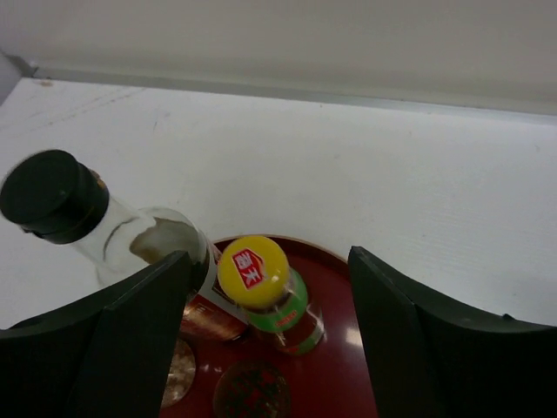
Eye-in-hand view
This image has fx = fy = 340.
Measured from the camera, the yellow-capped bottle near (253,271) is 163 mm away.
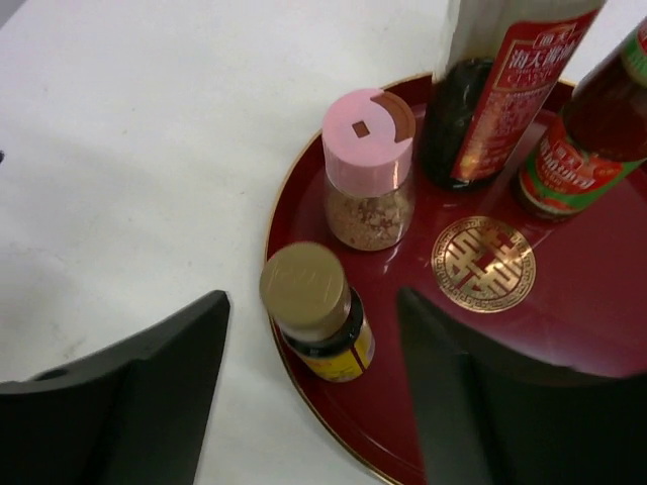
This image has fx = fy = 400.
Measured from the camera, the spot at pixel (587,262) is 270 mm away.
